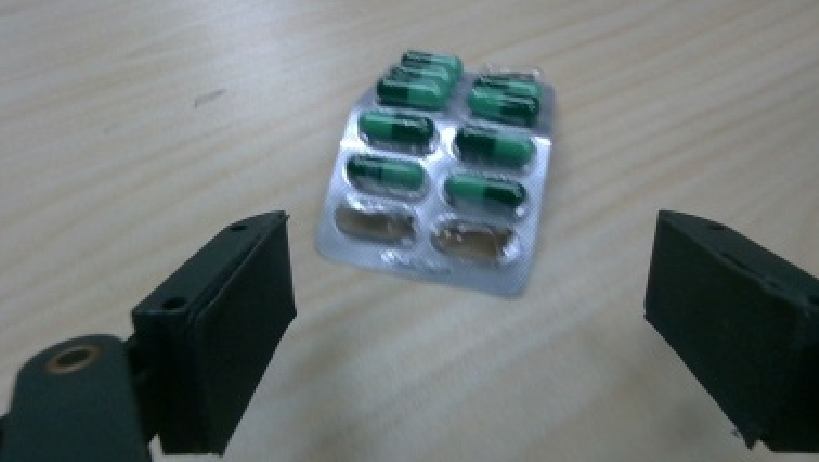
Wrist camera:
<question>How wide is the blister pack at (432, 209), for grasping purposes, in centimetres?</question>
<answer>Maybe 5.6 centimetres.</answer>
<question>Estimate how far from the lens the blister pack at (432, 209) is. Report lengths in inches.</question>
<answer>Somewhere near 4.9 inches.</answer>
